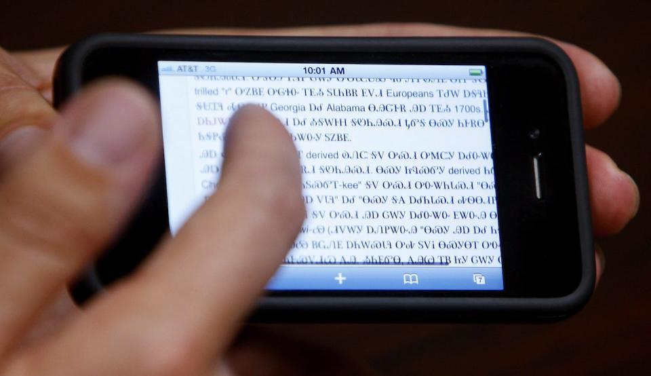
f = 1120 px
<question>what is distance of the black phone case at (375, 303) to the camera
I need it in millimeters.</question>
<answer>241 millimeters</answer>
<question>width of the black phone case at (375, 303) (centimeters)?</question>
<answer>6.7 centimeters</answer>
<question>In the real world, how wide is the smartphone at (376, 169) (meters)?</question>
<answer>0.064 meters</answer>
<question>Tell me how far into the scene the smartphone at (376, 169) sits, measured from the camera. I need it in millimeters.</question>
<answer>247 millimeters</answer>
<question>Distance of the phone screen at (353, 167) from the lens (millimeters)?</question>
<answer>246 millimeters</answer>
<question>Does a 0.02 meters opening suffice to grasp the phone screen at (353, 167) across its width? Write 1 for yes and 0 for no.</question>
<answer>0</answer>
